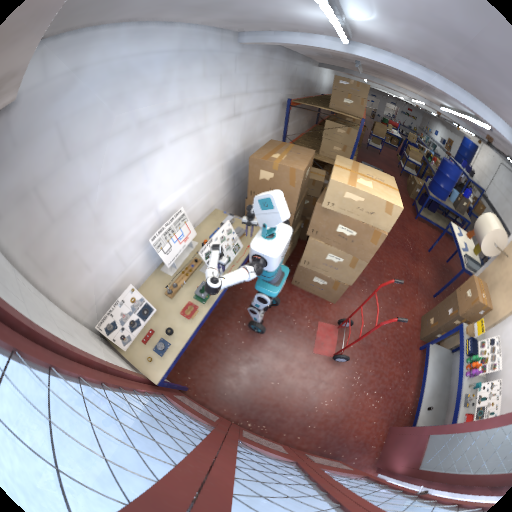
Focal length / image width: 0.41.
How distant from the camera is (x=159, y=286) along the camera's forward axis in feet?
5.194

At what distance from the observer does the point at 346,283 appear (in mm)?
2190

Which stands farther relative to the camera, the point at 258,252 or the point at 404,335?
the point at 404,335

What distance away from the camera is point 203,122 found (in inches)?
56.22

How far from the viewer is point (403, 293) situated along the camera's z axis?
2652 millimetres

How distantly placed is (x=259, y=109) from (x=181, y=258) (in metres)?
1.947

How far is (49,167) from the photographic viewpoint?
563mm

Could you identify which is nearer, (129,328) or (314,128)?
(129,328)

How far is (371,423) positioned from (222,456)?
2006mm

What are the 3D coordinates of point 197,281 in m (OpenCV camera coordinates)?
(-0.478, 0.208, 1.643)

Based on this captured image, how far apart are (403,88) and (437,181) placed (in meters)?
2.183

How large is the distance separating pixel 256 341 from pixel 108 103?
2.437 meters

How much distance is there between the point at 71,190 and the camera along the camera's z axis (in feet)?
2.422

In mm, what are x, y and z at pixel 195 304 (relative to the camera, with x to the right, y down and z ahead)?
(-463, 371, 1514)

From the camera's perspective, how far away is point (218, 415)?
1617 millimetres

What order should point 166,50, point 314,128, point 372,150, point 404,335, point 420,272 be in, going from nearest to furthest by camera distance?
point 166,50 → point 404,335 → point 420,272 → point 314,128 → point 372,150

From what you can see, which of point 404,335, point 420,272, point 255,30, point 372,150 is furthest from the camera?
point 372,150

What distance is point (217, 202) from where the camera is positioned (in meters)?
2.234

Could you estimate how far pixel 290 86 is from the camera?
96.97 inches

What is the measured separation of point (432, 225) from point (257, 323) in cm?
505.0

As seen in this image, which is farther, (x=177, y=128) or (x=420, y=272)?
(x=420, y=272)

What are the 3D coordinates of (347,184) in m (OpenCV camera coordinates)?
(0.696, -0.544, 1.411)

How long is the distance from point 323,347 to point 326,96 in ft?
16.302
